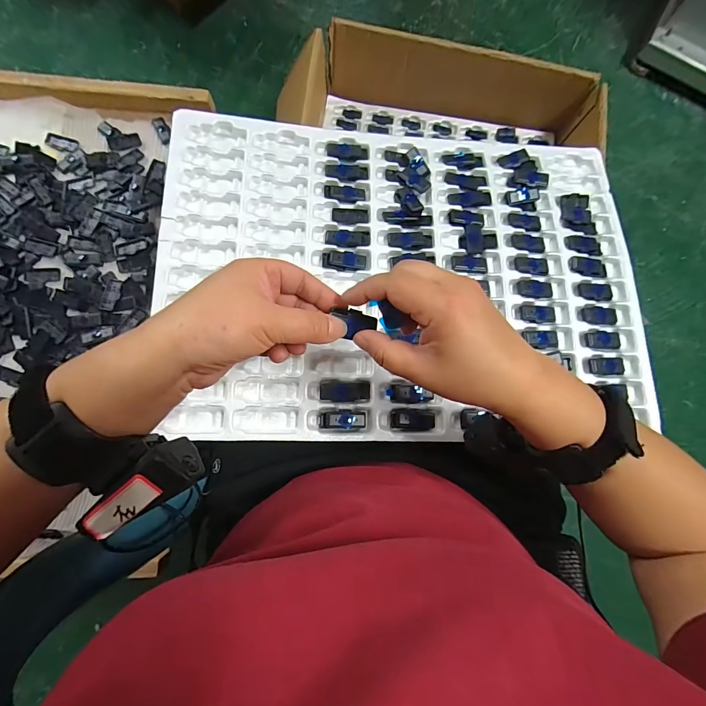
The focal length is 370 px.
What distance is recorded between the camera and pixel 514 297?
0.389 meters

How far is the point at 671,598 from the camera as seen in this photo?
233 millimetres

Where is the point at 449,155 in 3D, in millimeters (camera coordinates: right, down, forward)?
(115, -235, 440)

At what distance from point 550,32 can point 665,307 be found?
817 millimetres

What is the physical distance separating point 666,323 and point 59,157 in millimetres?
1244

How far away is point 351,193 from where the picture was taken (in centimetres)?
41.4

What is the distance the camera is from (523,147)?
44.6cm

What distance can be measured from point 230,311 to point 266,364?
0.574 feet

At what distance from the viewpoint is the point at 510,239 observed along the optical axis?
16.15 inches

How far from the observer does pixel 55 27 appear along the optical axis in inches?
37.86

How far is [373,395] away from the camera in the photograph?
36.5cm

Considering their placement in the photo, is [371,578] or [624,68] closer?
[371,578]

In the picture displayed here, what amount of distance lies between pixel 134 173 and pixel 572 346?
57.2cm

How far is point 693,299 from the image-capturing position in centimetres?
91.3

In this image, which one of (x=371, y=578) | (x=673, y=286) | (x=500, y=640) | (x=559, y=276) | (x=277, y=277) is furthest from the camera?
(x=673, y=286)

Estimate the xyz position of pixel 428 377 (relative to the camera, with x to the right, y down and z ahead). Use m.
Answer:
(0.046, 0.015, 0.224)

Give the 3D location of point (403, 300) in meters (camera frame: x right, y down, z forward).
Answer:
(0.030, -0.031, 0.217)

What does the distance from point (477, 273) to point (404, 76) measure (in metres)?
0.604

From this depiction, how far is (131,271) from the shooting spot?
0.464 metres

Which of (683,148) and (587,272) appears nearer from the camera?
(587,272)

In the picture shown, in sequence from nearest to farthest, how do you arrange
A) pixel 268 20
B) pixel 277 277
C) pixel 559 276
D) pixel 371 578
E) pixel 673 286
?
pixel 371 578 → pixel 277 277 → pixel 559 276 → pixel 673 286 → pixel 268 20

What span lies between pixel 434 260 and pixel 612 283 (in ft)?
0.665

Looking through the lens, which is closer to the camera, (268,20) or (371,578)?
(371,578)
